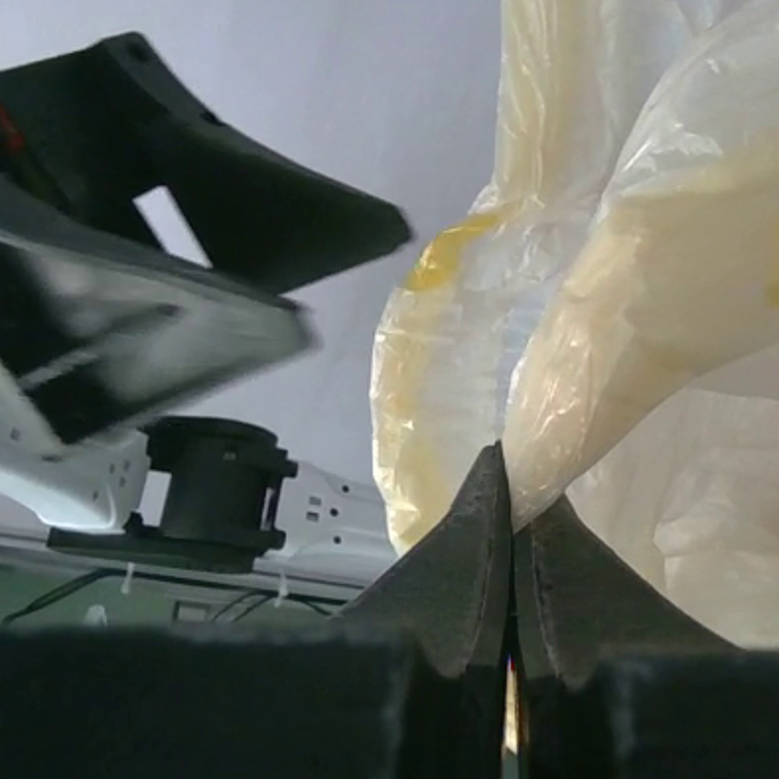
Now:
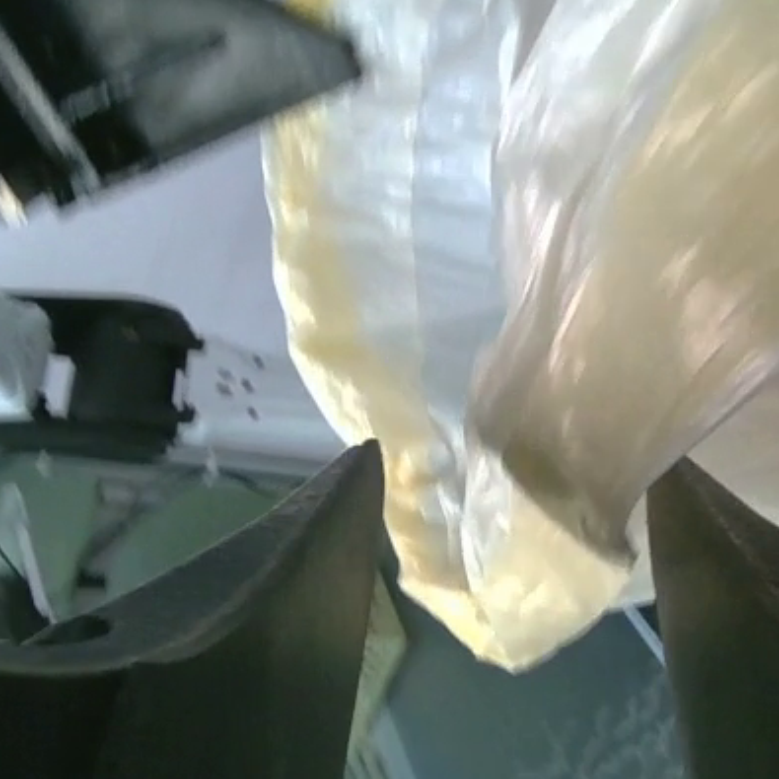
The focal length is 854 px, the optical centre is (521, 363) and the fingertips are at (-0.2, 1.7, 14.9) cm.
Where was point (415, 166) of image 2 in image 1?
[500, 363]
